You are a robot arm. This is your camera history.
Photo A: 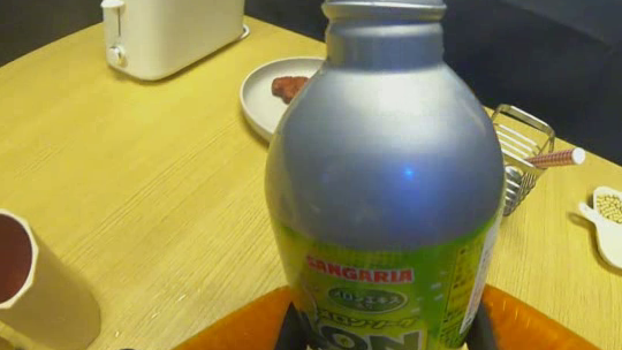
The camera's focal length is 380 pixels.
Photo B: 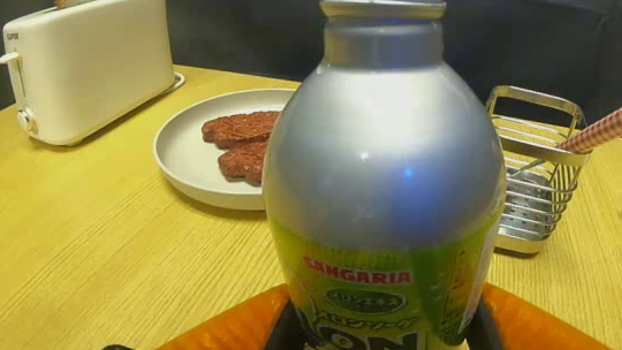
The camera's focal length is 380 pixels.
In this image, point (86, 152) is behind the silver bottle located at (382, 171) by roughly 12.6 inches.
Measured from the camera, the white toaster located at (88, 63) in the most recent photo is 14.9 inches away.
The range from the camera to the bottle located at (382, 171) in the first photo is 2.9 inches.
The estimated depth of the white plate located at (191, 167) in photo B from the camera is 13.3 inches.
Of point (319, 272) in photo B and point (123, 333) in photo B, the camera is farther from point (123, 333) in photo B.
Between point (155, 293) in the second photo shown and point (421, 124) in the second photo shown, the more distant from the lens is point (155, 293) in the second photo shown.
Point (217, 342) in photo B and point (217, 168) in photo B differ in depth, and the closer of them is point (217, 342) in photo B.
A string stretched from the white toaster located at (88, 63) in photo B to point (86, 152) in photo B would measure 4.7 inches.
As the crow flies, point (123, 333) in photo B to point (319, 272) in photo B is 6.9 inches.
